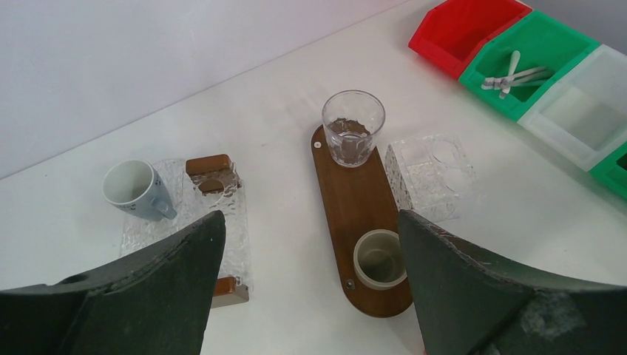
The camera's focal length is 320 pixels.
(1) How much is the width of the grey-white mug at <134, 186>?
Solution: Roughly 66 mm
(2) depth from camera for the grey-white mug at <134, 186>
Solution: Roughly 436 mm
